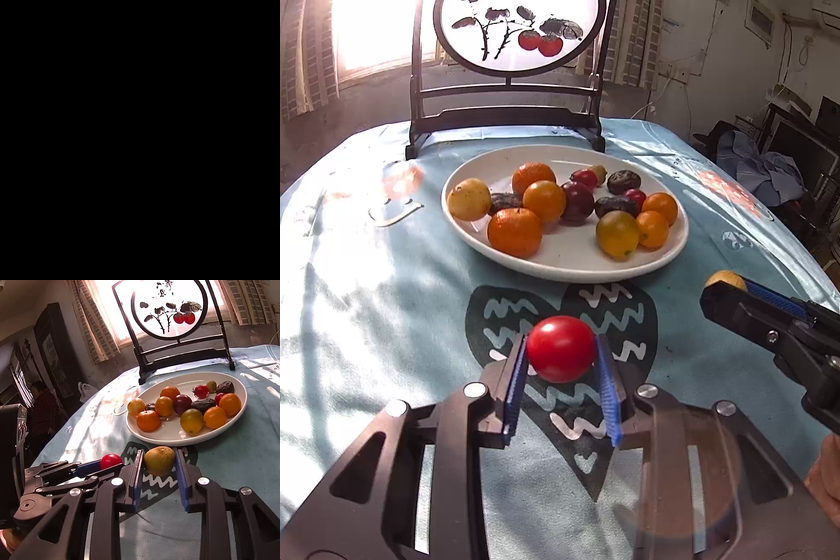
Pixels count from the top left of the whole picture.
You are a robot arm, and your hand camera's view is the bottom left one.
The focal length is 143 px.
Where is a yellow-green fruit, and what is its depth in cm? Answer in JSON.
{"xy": [159, 460], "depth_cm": 11.1}
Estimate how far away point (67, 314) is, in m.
1.051
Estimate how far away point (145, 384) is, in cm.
49.9
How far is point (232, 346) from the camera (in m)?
0.902
